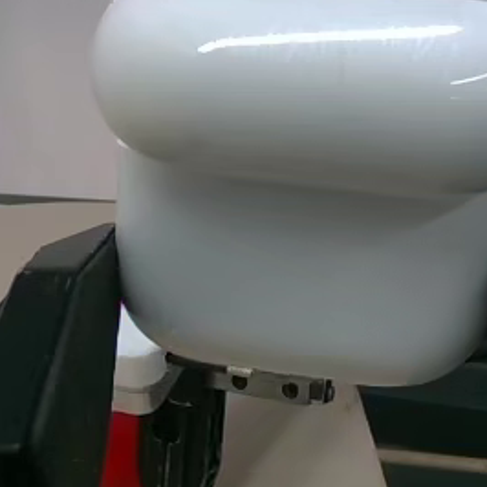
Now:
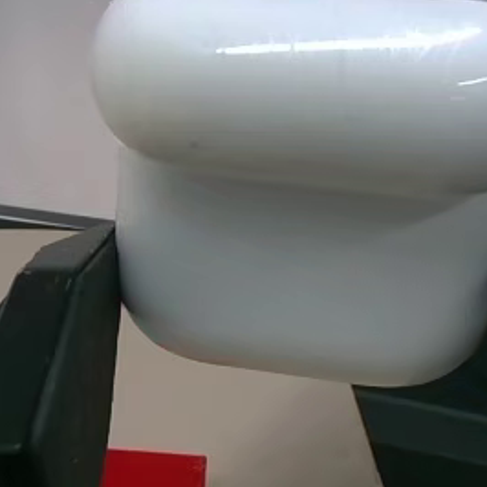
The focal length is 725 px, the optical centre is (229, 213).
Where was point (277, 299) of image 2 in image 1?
moved
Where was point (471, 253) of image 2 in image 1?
on the gripper
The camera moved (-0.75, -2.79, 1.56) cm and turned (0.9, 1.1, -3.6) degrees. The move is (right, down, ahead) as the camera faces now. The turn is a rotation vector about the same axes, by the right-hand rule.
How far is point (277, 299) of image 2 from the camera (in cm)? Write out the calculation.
In image 1: it moved, so can't triangulate
Depth ≈ 9.1 cm
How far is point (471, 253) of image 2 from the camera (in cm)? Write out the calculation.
In image 1: it moves with the camera, so can't triangulate
Depth ≈ 8.7 cm
